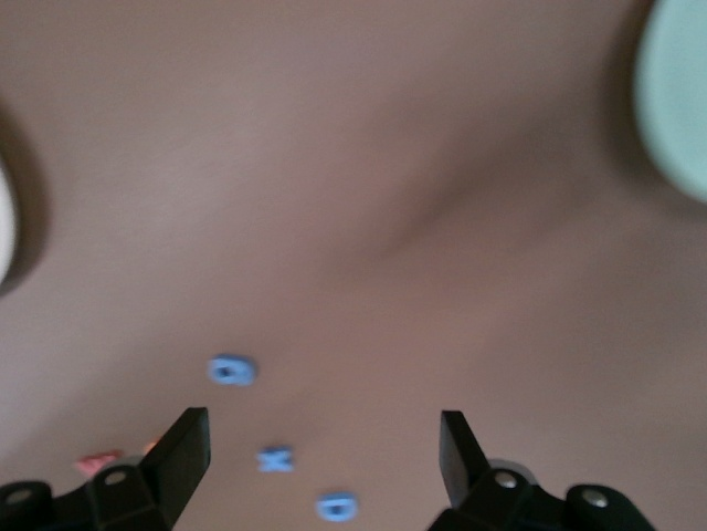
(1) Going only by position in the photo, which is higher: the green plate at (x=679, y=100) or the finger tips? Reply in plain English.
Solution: The green plate at (x=679, y=100) is higher in the photo.
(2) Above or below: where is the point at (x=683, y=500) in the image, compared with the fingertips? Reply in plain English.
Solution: In the image, the point at (x=683, y=500) is below the fingertips.
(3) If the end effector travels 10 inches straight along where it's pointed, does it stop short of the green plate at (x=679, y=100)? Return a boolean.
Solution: false
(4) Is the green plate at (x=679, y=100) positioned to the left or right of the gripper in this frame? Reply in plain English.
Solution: I'd say right.
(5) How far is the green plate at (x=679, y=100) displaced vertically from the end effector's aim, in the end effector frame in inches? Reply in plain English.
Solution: 6.2 inches up.
